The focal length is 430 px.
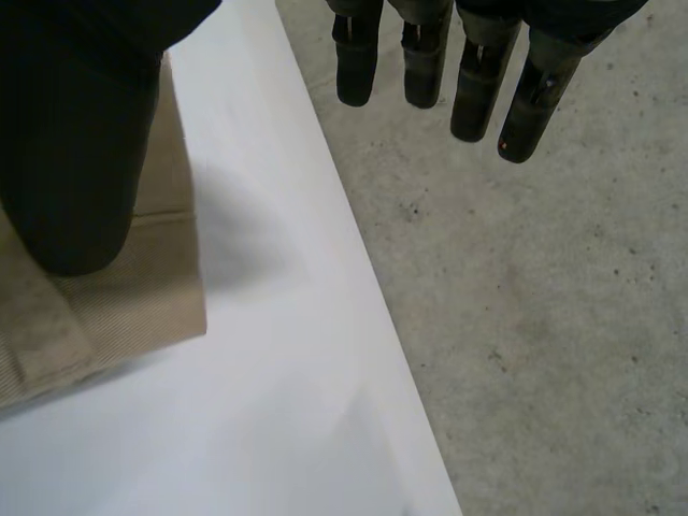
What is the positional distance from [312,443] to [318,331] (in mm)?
85

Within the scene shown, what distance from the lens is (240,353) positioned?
0.217 m

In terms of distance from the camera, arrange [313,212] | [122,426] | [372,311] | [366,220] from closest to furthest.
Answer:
[122,426]
[313,212]
[372,311]
[366,220]

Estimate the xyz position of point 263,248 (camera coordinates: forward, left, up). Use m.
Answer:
(0.282, 0.051, 0.004)

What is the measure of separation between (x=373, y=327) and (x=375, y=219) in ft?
0.508

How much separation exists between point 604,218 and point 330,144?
339 millimetres

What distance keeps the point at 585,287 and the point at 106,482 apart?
49.5 centimetres

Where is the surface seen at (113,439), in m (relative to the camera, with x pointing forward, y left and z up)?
(0.138, 0.075, -0.061)

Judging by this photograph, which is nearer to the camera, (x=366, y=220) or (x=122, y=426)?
(x=122, y=426)

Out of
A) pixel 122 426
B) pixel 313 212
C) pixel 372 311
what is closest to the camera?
pixel 122 426

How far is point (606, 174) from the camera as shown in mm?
466

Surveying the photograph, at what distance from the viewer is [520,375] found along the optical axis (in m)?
0.505

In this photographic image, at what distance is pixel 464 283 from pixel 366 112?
0.824ft

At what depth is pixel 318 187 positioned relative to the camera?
17.71 inches

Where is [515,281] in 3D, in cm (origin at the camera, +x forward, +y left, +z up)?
(50.1, -20.8, -3.1)

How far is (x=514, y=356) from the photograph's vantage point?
0.506m

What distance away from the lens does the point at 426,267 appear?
533 millimetres

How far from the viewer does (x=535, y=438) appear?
50.2cm

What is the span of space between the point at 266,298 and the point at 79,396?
0.441ft

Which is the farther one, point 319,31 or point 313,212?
point 319,31

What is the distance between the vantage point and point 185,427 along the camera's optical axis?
0.548 ft

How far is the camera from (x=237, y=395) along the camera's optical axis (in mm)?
203

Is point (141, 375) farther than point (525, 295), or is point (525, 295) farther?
point (525, 295)
